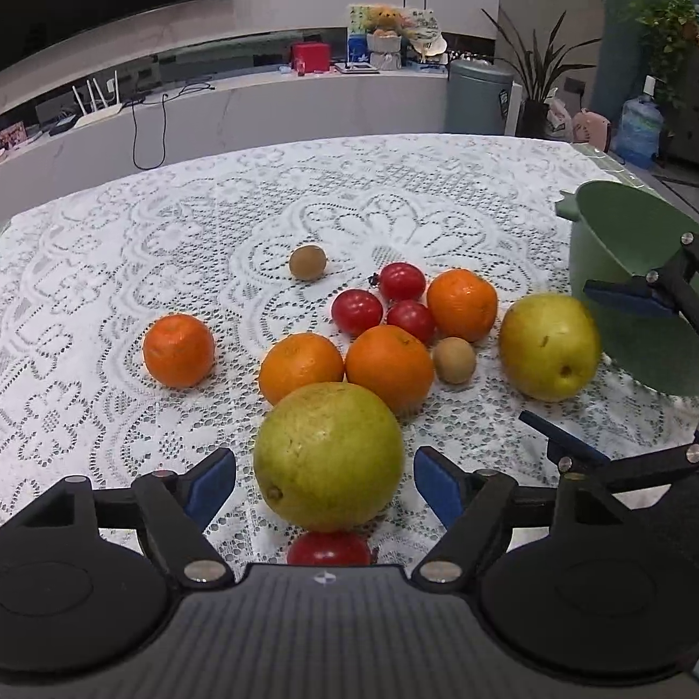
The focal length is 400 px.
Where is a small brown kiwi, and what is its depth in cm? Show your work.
Position in the image: (308, 261)
Opposite edges: (289, 262), (326, 262)
Span in pixels = 326 - 289 = 37 px
Real span ≈ 2.7 cm
Depth = focal length × real span / span in pixels = 400 × 2.7 / 37 = 29.2 cm
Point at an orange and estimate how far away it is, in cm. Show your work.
Position in the image: (299, 360)
Opposite edges: (258, 378), (338, 350)
Span in pixels = √((338 - 258)² + (378 - 350)²) = 85 px
Real span ≈ 4.4 cm
Depth = focal length × real span / span in pixels = 400 × 4.4 / 85 = 20.7 cm
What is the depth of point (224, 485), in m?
0.12
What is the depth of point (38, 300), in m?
0.31
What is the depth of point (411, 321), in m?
0.24
